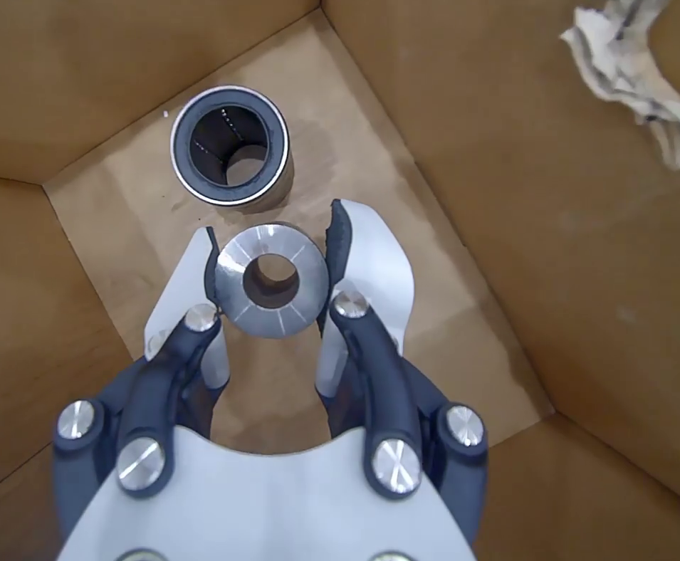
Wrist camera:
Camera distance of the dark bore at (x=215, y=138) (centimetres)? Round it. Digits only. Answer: 15
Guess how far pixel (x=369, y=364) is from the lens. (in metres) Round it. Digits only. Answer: 0.08
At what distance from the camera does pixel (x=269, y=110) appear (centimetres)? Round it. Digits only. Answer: 13
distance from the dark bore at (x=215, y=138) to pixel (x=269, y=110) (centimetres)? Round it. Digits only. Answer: 4
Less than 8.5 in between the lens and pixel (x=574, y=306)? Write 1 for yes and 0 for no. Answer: 1
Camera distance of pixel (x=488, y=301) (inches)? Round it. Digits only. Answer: 9
